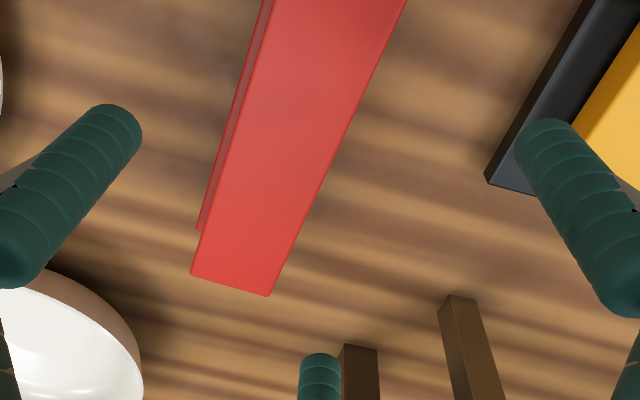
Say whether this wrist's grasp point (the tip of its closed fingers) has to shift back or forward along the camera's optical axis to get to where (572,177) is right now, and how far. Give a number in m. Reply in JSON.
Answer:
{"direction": "back", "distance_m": 0.041}

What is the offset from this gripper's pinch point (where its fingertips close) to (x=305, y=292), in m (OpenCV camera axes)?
(-0.012, 0.064, 0.243)

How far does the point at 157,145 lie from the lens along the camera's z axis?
11.83 inches

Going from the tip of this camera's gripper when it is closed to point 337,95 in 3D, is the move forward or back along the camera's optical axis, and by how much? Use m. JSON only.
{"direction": "forward", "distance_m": 0.056}

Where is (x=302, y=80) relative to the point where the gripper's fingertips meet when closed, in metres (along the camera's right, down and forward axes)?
(-0.008, -0.054, 0.053)

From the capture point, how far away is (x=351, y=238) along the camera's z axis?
33.9 centimetres

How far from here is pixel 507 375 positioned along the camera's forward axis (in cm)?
42.5

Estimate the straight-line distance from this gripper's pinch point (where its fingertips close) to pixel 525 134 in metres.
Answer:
0.055

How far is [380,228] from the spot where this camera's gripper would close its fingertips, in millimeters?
207

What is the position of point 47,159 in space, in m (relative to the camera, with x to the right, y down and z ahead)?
(-0.050, -0.007, 0.088)

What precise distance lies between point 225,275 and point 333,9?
142mm

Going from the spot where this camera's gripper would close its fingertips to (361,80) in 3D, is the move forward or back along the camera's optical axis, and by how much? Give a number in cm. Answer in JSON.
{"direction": "forward", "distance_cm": 5.2}

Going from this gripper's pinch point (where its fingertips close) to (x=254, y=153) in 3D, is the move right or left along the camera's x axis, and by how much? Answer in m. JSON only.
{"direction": "left", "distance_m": 0.029}

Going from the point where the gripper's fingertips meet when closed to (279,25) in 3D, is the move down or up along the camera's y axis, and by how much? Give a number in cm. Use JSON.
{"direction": "up", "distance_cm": 7.1}

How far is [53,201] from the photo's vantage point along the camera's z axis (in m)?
0.082

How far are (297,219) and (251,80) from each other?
0.069 meters

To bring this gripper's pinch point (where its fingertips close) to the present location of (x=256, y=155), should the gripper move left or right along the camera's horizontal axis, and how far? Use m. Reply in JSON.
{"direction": "left", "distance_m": 0.028}

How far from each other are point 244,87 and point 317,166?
57 millimetres

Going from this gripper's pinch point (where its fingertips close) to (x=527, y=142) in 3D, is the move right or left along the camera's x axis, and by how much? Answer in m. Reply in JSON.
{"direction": "right", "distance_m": 0.044}

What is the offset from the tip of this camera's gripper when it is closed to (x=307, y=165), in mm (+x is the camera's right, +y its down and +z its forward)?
(-6, -23, 76)
